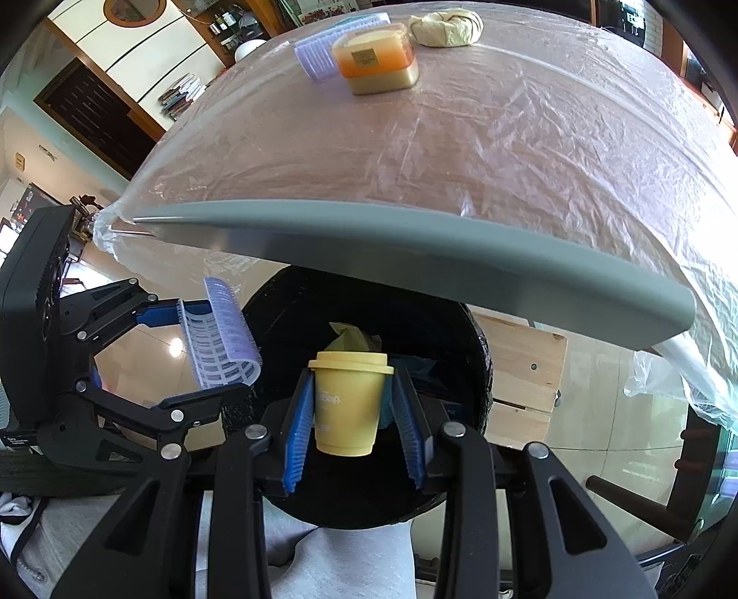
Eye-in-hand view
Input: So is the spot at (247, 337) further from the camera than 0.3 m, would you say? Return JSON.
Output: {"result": false}
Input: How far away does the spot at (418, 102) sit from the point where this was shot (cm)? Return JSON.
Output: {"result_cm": 12.0}
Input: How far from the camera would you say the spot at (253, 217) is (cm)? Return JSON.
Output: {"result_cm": 10.1}
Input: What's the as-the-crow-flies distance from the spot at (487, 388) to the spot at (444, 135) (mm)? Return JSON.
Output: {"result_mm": 158}
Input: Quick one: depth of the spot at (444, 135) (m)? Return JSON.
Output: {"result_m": 0.106}
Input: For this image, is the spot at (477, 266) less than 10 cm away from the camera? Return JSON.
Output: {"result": true}
